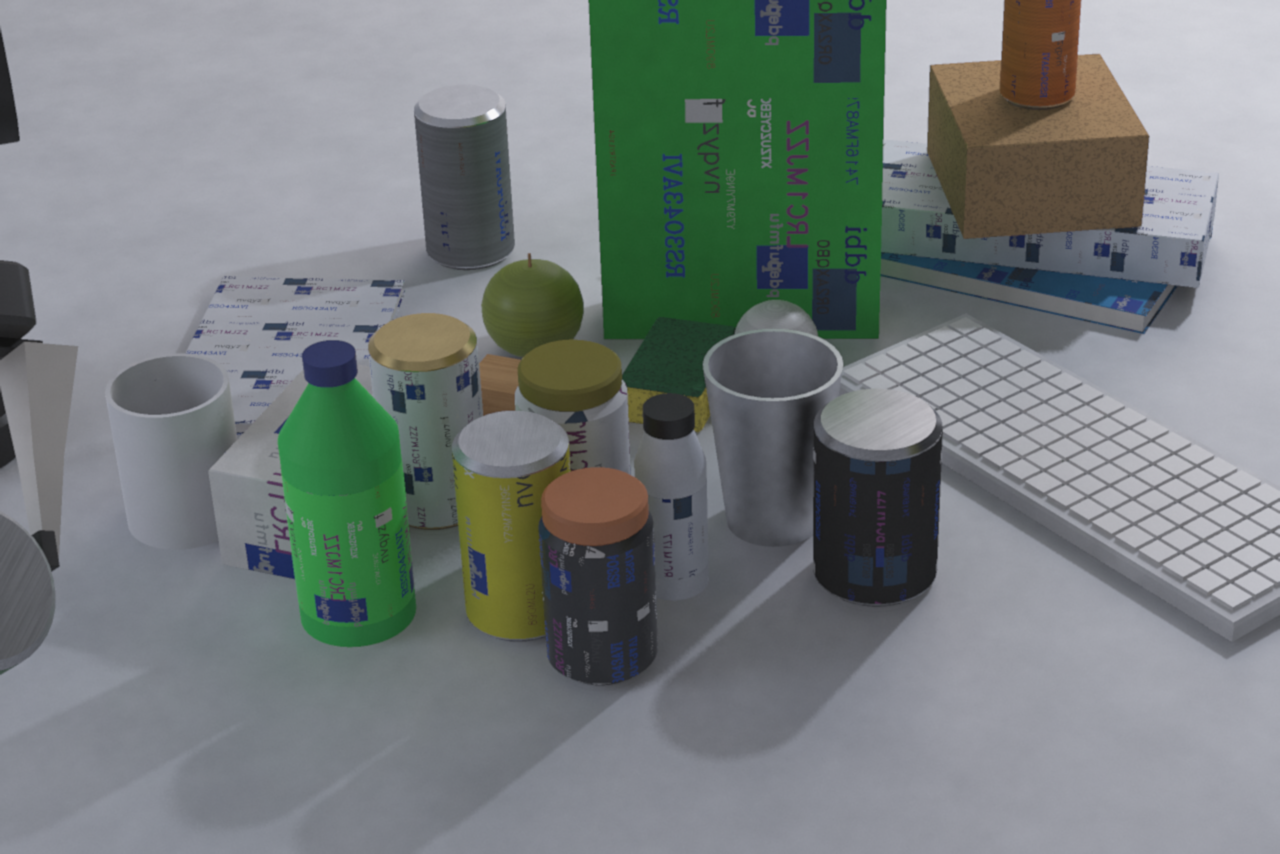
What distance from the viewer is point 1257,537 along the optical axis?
1.478 metres

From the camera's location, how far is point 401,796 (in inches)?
52.38

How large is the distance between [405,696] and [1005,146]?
0.588 m

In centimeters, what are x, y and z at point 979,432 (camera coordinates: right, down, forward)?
(21.7, 0.4, 158.7)

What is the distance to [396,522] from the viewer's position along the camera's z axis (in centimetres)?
141.7

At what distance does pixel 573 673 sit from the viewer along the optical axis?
1.398 meters

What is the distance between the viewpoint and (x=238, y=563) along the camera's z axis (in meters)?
1.510

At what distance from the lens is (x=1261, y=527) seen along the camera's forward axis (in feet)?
4.873

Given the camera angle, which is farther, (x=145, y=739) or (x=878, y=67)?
(x=878, y=67)

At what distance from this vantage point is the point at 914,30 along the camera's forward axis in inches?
85.04

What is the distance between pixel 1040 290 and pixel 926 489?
36.1 cm

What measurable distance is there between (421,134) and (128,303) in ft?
0.807

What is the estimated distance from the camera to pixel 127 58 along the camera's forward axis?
2.163m

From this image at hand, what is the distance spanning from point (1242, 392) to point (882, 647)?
371 mm

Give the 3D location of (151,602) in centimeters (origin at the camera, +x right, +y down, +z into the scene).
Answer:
(-29.2, 10.5, 148.6)

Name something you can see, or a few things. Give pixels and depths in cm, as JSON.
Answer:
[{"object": "jar", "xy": [598, 576], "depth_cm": 135.7}]

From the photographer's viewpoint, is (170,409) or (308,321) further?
(308,321)
